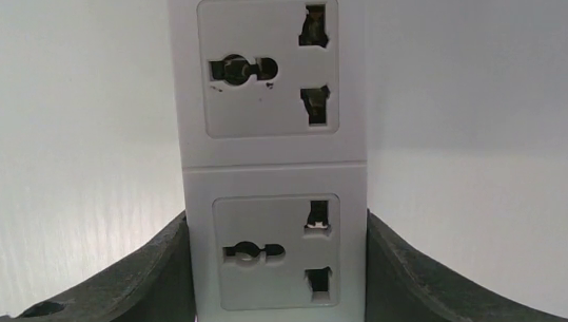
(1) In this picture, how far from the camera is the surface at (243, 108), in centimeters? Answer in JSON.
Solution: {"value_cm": 11.2}
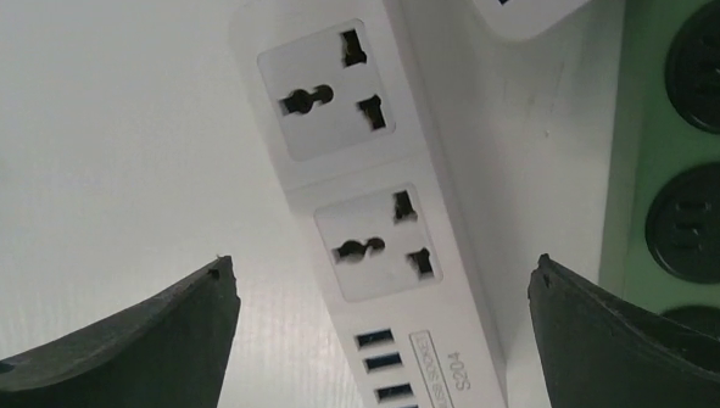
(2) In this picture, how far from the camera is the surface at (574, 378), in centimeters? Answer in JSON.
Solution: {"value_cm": 11.2}
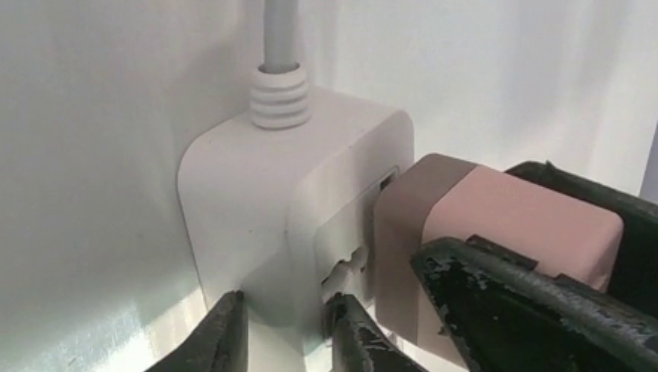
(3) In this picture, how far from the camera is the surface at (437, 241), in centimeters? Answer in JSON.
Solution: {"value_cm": 12.8}
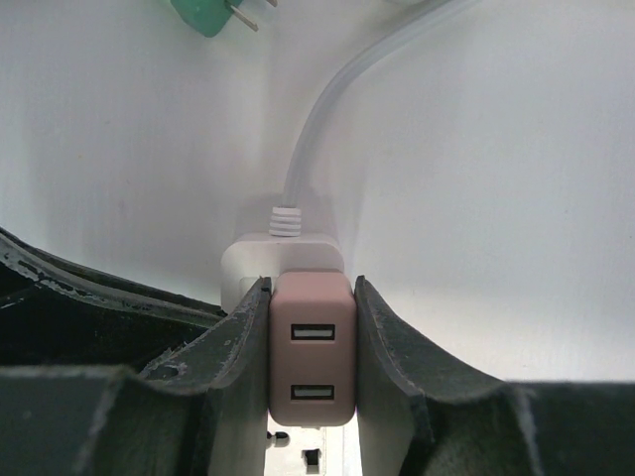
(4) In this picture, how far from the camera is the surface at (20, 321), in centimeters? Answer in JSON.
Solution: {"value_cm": 9.8}
